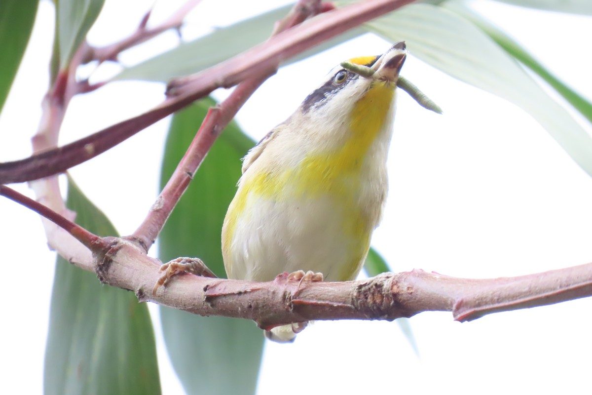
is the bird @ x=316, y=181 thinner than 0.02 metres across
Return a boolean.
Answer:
false
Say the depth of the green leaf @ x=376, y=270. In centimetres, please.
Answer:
30.7 centimetres.
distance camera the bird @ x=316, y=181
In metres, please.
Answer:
The camera is 0.271 metres from the bird @ x=316, y=181.
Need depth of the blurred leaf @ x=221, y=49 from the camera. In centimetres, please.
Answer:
The blurred leaf @ x=221, y=49 sits about 28.4 centimetres away.
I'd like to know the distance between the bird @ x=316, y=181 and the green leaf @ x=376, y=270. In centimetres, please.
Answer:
My estimate is 5.0 centimetres.
